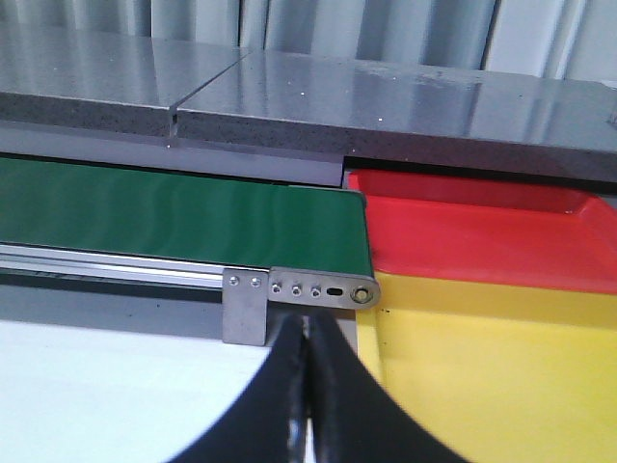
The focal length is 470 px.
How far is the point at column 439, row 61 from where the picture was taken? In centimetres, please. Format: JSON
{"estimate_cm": 121}
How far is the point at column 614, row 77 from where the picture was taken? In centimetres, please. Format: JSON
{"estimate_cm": 115}
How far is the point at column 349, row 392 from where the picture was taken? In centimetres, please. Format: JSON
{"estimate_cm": 8}
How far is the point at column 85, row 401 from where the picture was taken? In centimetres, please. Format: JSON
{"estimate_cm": 31}
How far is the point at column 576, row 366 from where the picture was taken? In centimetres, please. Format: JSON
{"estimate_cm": 37}
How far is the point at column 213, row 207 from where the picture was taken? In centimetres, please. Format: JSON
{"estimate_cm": 42}
